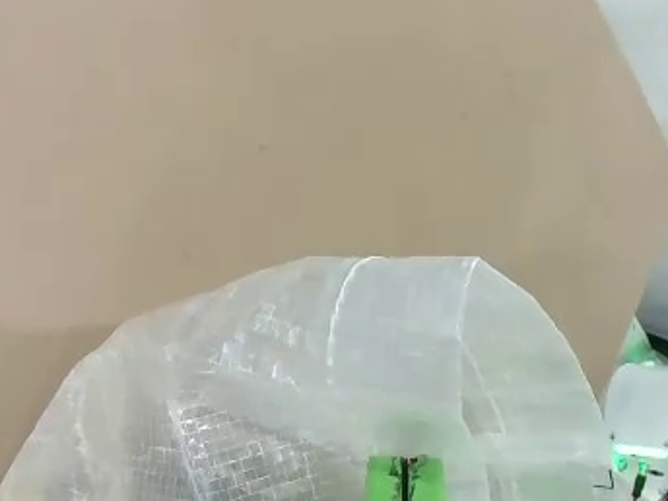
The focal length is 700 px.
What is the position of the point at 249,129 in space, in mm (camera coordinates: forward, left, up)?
(413, 51, 72)

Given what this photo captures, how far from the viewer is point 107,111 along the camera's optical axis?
0.355 meters

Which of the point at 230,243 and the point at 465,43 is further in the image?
the point at 465,43

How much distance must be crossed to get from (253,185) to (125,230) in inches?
3.36

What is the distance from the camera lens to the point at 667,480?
77.2 cm

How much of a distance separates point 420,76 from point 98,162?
26.3 cm

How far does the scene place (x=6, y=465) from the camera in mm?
305

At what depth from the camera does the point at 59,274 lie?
1.090 feet

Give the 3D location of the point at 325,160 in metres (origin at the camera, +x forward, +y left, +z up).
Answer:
(0.447, 0.006, 0.058)

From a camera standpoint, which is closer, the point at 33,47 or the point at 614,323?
the point at 33,47

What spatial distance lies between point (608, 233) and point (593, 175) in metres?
0.059

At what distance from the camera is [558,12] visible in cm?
66.3

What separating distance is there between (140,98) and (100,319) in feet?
0.394

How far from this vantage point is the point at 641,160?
713mm

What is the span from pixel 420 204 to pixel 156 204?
201 mm

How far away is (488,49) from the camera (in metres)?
0.575

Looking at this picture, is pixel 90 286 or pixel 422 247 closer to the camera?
pixel 90 286

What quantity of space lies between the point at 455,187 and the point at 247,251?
19.2cm

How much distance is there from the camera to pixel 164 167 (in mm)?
374

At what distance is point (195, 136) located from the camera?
0.389 metres

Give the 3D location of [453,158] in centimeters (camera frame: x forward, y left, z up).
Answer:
(52.5, -8.9, 7.0)
